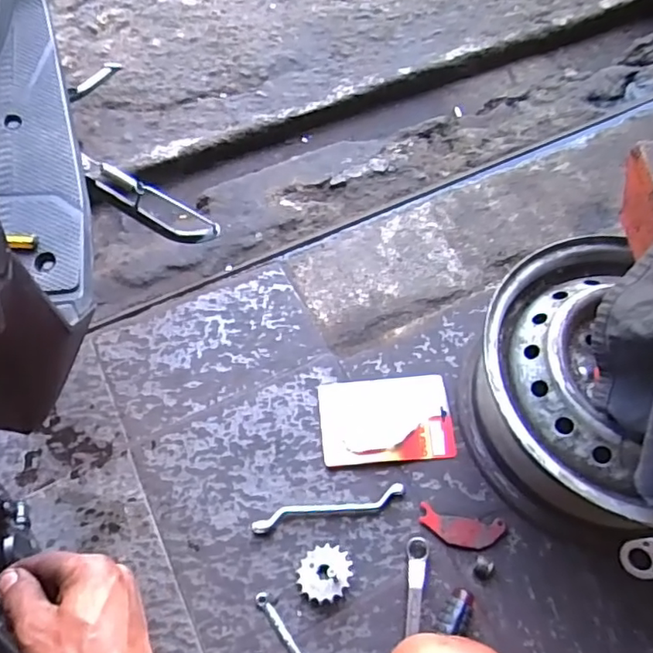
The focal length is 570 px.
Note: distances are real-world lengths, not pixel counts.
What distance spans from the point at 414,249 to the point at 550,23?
72.2cm

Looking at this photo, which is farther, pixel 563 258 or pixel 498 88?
pixel 498 88

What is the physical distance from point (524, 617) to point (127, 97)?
1.093m

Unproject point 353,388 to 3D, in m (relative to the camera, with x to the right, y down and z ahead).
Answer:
(0.037, 0.086, 0.784)

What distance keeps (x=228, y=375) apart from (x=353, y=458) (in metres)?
0.206

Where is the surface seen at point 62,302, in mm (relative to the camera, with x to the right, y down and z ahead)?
(-252, -23, 544)

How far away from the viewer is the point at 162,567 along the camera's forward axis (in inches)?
26.43

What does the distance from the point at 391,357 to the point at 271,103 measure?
596mm

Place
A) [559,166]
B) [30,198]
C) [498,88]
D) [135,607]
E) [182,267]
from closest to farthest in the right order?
[135,607]
[30,198]
[182,267]
[559,166]
[498,88]

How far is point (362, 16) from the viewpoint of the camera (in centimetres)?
126.7

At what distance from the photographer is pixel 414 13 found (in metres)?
1.266

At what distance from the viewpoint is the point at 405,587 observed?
25.75 inches

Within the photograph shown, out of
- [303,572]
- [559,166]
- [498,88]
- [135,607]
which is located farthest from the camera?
[498,88]

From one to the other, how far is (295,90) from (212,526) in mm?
839

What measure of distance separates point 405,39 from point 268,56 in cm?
29.4

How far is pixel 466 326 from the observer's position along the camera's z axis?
82.1cm

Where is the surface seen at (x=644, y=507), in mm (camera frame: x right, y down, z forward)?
(314, 179, 563)

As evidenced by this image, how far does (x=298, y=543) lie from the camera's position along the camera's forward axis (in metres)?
0.686

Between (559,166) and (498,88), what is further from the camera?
(498,88)

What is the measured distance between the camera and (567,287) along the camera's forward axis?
2.349ft

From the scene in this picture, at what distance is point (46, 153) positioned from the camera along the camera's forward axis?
2.020ft

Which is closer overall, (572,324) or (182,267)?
(572,324)

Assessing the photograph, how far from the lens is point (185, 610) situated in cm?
65.0
